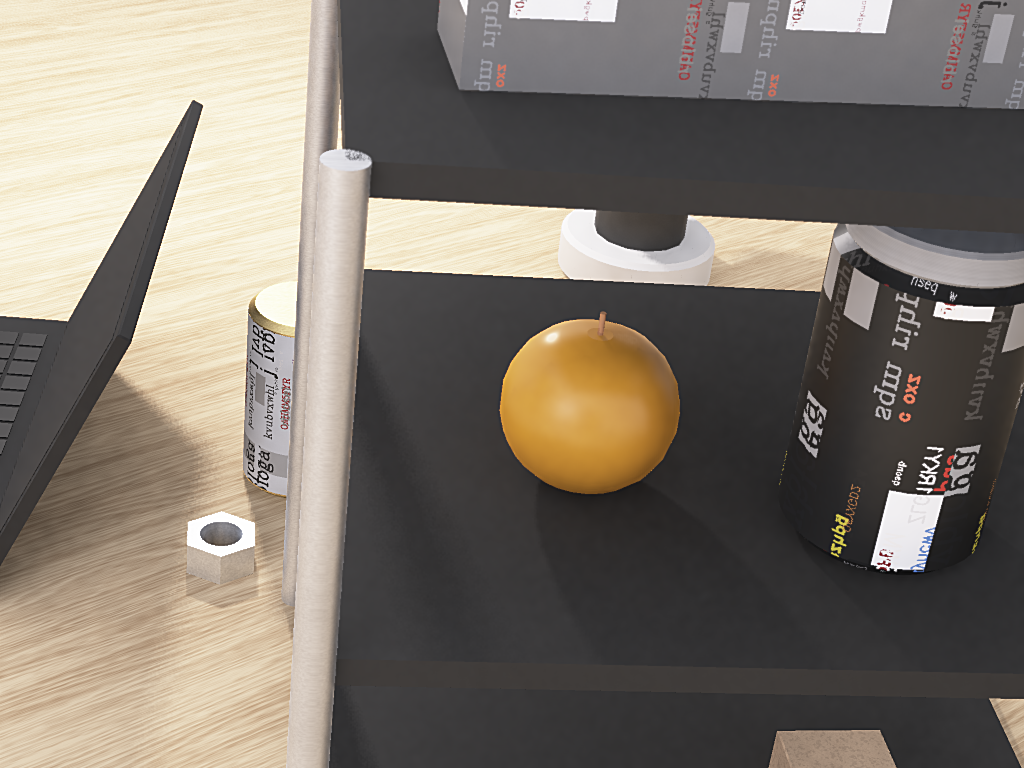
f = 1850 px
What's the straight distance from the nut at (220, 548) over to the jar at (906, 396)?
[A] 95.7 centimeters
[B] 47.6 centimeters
B
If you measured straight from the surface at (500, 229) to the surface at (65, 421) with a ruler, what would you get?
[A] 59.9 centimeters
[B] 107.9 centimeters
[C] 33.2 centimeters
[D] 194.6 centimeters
A
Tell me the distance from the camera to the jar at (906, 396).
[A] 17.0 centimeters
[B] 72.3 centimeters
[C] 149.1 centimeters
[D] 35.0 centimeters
B
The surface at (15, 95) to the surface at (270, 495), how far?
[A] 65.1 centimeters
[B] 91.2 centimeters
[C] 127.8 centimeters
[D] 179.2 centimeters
A
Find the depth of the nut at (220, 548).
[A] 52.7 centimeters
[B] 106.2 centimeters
B
